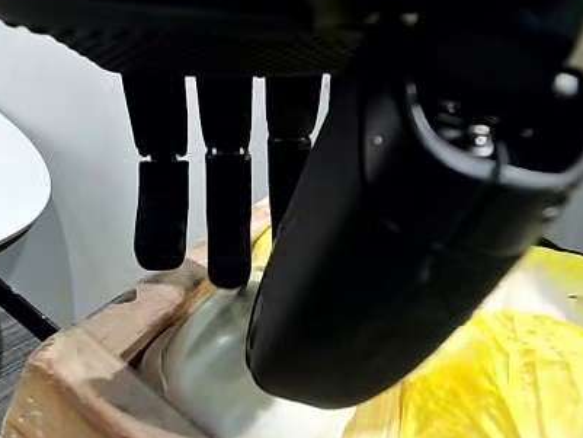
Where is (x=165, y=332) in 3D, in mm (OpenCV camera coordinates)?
(-38, 34, 130)

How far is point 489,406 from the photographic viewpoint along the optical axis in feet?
0.647

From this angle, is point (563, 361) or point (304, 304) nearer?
point (304, 304)

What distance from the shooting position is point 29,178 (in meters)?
0.700

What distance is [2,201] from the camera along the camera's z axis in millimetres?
606

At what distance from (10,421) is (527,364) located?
0.202 metres

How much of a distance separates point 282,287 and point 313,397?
0.084 ft

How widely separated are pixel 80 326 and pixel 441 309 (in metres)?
0.095

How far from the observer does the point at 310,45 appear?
0.196 feet

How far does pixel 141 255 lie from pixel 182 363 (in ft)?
0.114

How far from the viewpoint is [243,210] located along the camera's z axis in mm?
133

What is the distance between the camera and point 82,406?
0.100m

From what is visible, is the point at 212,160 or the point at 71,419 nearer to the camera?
the point at 71,419

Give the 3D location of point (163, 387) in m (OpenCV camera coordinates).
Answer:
(-0.033, 0.044, 0.114)

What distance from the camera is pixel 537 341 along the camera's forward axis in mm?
219

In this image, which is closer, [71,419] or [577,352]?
[71,419]

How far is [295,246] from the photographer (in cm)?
6.0

